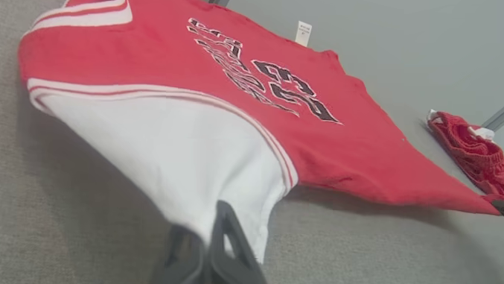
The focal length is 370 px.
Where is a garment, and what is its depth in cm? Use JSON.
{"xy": [467, 141], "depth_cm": 51.8}
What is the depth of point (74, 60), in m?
0.18
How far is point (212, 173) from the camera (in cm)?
13.3
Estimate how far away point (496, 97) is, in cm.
104.1
